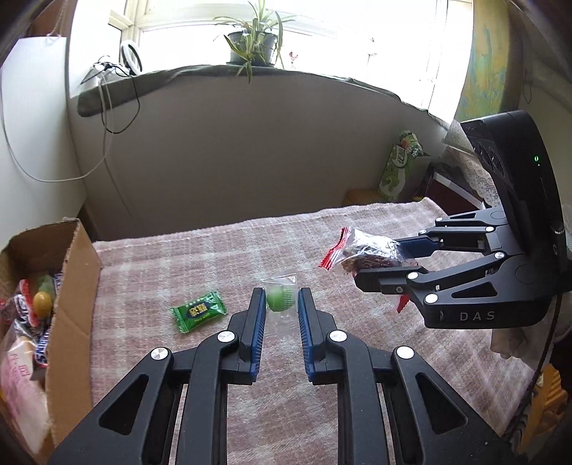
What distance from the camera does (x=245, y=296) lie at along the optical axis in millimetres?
199

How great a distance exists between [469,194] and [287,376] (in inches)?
40.80

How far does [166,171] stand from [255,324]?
1.972 ft

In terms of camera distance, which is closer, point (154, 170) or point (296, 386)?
point (296, 386)

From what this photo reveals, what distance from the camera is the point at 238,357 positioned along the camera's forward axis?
0.233ft

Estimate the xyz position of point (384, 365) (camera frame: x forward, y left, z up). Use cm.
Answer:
(6.3, -3.7, -4.6)

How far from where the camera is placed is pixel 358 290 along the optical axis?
220 mm

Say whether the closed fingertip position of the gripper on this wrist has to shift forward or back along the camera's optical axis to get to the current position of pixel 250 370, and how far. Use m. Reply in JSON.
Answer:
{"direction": "back", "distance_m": 0.064}

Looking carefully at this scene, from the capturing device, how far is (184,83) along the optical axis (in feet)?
1.342

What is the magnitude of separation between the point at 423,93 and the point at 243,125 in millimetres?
1986

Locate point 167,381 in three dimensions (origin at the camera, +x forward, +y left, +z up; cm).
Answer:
(5.4, 3.8, -4.8)

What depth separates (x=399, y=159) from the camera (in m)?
0.749

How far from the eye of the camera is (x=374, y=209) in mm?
336

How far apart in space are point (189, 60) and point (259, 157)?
74.4 centimetres

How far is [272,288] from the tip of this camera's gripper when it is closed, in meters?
0.016

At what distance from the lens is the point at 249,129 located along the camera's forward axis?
0.563 meters

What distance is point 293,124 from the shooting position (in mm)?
599

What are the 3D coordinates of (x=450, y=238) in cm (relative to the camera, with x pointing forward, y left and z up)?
(14.2, -13.8, 0.0)

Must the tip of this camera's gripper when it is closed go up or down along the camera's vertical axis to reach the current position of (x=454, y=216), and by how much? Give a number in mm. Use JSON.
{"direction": "up", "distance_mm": 54}

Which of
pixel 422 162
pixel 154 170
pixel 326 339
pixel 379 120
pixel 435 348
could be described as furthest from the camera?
pixel 422 162

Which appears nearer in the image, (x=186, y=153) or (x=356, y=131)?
(x=186, y=153)

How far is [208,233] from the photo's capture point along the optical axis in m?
0.252

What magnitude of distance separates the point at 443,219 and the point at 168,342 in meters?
0.265

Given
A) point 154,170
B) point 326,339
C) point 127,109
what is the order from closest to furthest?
1. point 326,339
2. point 127,109
3. point 154,170

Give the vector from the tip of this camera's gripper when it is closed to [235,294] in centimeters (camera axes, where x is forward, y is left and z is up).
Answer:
(6.9, 4.4, -1.8)

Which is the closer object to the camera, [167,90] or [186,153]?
[167,90]

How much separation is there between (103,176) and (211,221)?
0.397 metres
